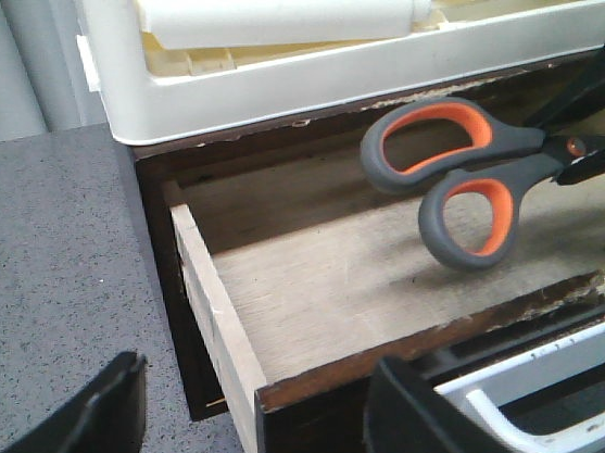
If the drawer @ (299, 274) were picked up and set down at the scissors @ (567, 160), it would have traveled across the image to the right.
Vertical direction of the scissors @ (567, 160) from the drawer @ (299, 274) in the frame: up
